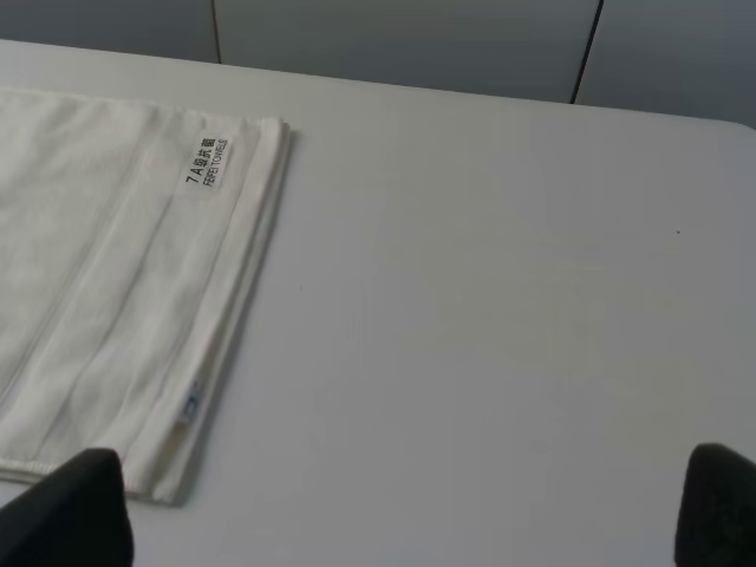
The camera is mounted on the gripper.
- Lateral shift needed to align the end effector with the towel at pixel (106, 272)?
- 0.18 meters left, roughly.
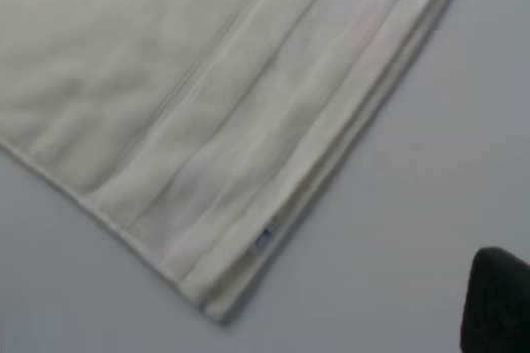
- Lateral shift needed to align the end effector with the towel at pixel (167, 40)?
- 0.03 meters left, roughly.
